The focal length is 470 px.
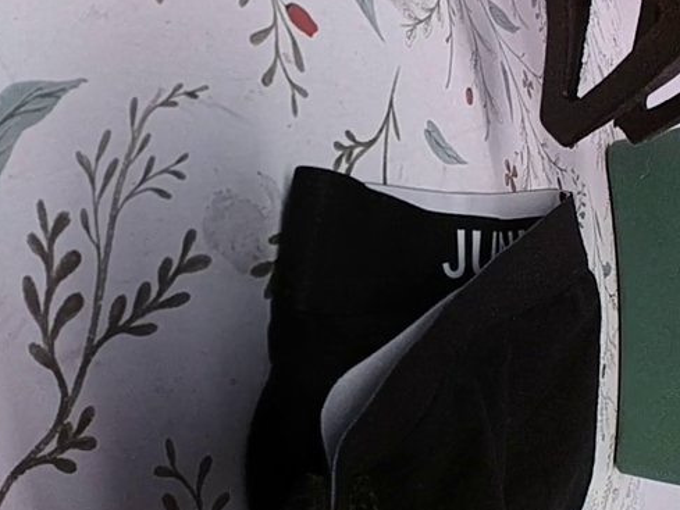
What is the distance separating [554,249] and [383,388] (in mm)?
95

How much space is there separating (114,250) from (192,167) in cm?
2.4

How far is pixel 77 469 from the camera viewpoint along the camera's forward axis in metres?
0.073

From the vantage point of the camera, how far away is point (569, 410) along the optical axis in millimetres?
178

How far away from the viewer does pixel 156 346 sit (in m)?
0.087

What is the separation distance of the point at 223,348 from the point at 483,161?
0.128 meters

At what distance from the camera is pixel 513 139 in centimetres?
20.0

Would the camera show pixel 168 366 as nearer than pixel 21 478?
No

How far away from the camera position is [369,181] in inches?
5.16

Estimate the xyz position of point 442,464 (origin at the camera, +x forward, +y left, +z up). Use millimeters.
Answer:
(131, -31, -63)

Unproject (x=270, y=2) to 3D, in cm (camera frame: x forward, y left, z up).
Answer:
(10.9, 1.8, 6.5)

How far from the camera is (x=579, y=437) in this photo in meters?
0.178

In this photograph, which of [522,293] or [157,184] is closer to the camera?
[157,184]

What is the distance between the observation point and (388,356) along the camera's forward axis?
4.76 inches

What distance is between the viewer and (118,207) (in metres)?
0.083

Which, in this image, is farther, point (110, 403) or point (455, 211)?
point (455, 211)

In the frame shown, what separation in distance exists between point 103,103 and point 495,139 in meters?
0.156

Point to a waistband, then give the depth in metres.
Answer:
[477, 246], 0.159 metres
